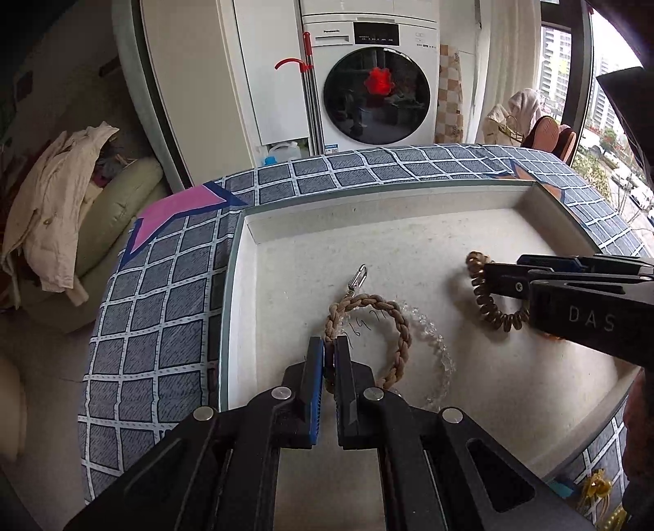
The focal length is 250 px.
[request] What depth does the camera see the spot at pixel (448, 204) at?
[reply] Looks like 7.8 inches.
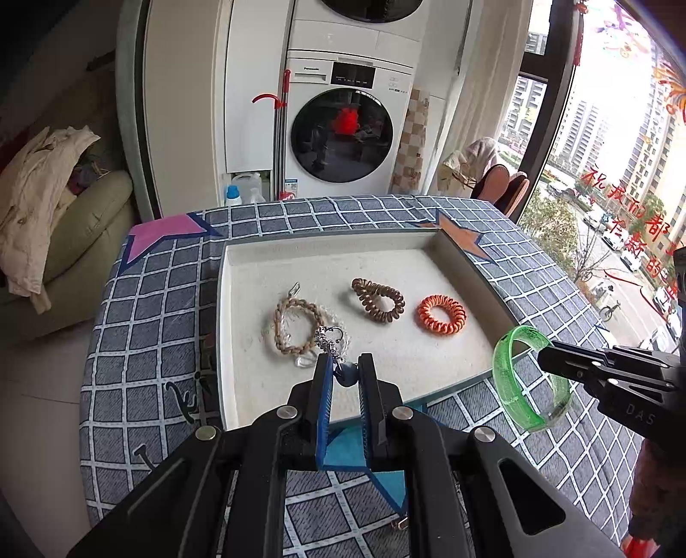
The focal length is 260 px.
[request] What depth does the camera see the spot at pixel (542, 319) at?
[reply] Looks like 12.0 inches.
